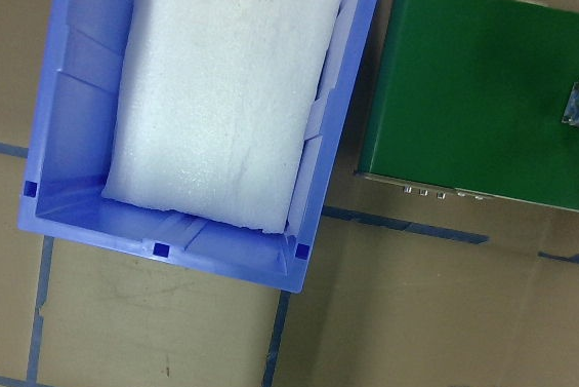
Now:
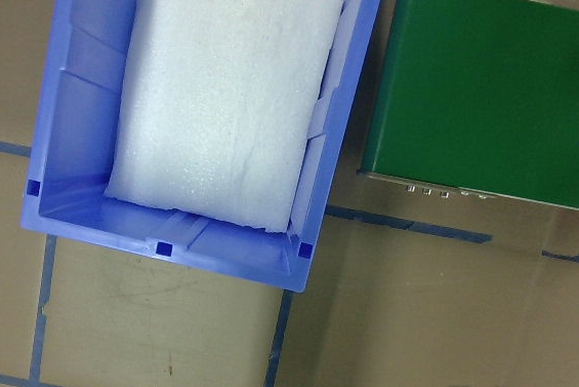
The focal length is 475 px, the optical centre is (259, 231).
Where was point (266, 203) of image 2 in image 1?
[264, 204]
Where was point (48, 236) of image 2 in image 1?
[45, 237]
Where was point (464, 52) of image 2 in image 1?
[460, 54]
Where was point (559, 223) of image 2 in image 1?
[554, 224]
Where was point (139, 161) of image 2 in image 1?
[137, 162]
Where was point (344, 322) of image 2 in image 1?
[342, 323]
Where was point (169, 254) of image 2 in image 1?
[166, 255]
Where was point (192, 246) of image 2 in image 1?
[189, 247]
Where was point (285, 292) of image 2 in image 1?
[282, 292]
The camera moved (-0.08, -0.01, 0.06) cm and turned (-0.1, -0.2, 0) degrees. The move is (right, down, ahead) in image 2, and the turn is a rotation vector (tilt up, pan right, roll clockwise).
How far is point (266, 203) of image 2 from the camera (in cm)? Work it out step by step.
Same point in image 1: (264, 204)
Lens distortion: small
Corrected for the turn = (264, 204) rotated by (0.1, 0.2, 0) degrees = (266, 203)
Disparity in x = 266 - 266 = 0 px, too small to triangulate
Depth by eye: about 42.4 cm
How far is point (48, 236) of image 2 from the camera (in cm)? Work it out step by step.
Same point in image 1: (45, 237)
Lens distortion: small
Corrected for the turn = (45, 237) rotated by (0.1, 0.2, 0) degrees = (47, 236)
Disparity in x = 47 - 48 = -1 px, too small to triangulate
Depth by eye: about 46.6 cm
